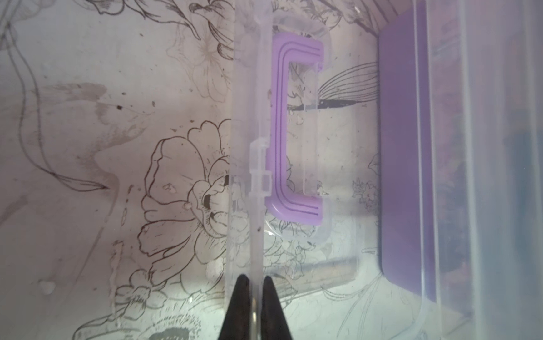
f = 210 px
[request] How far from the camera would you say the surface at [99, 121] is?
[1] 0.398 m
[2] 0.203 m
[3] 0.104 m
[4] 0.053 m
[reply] [3]
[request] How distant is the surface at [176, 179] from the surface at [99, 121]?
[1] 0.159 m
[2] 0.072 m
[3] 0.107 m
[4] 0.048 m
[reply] [4]
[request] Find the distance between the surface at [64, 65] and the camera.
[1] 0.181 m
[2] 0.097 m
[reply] [2]
